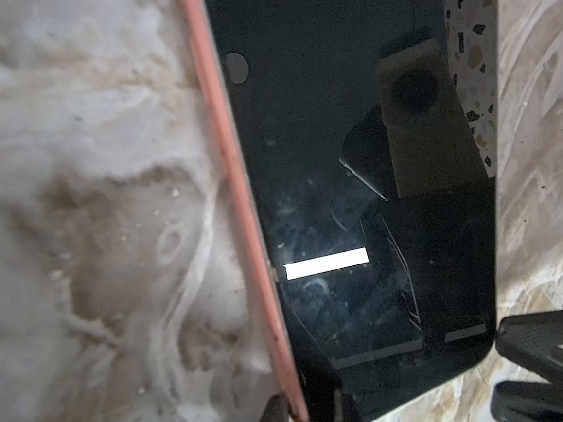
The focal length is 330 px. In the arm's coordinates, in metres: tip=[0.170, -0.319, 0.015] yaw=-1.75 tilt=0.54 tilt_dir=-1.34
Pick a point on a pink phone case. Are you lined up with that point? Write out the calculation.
Pink phone case: pixel (237, 175)
Spot straight below the gripper: (310, 418)
Error right in the picture ≈ -0.017 m
Error up in the picture ≈ 0.065 m
Picture right, in the arm's axes = (cos(yaw), sin(yaw)) = (cos(-1.75), sin(-1.75)) = (-0.178, -0.984)
Picture up, in the arm's axes = (-sin(yaw), cos(yaw)) = (0.984, -0.178)
Move = error right × picture right + error up × picture up = -0.017 × (-0.178, -0.984) + 0.065 × (0.984, -0.178) = (0.067, 0.005) m
Target = tip + move = (0.170, -0.319) + (0.067, 0.005) = (0.237, -0.314) m
Length of the move = √(0.067² + 0.005²) = 0.067 m
Lined up (within 0.02 m)? 0.067 ≥ 0.02, so no
